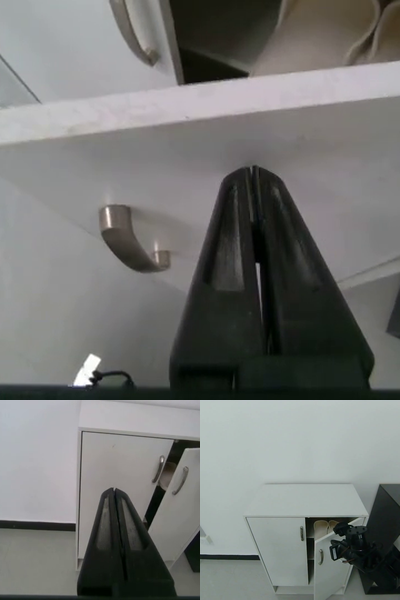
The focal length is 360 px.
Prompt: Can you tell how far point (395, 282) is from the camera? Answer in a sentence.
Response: Along the camera's viewing axis, point (395, 282) is 850 millimeters out.

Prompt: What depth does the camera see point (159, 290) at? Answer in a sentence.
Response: From the lens, point (159, 290) is about 873 millimeters away.

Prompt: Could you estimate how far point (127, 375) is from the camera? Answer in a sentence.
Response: The picture puts point (127, 375) at a depth of 825 millimeters.

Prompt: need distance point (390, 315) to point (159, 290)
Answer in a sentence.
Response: The segment joining point (390, 315) and point (159, 290) has a length of 550 millimeters.

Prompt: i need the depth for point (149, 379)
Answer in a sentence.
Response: The distance from the camera to point (149, 379) is 820 millimeters.

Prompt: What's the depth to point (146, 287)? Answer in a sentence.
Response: In camera coordinates, point (146, 287) has a depth of 878 millimeters.

